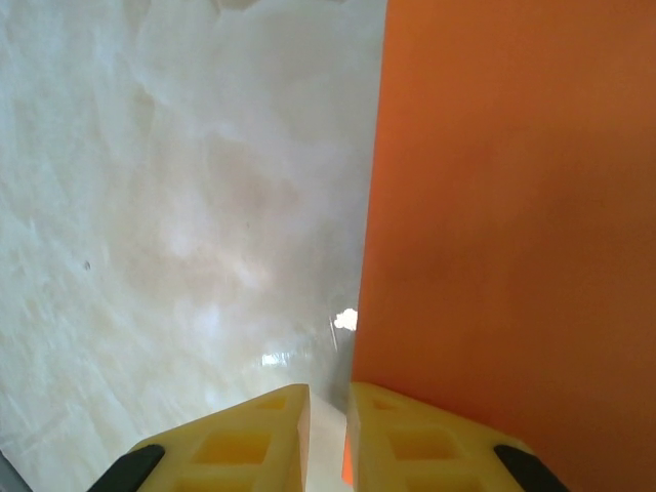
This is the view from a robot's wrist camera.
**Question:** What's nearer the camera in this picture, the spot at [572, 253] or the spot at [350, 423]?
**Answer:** the spot at [572, 253]

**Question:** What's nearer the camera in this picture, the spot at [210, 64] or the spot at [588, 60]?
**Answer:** the spot at [588, 60]

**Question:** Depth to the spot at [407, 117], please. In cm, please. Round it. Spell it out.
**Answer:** seven centimetres

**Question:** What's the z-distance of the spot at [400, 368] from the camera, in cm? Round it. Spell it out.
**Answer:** eight centimetres

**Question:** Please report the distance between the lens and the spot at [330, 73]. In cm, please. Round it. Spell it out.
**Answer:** eight centimetres

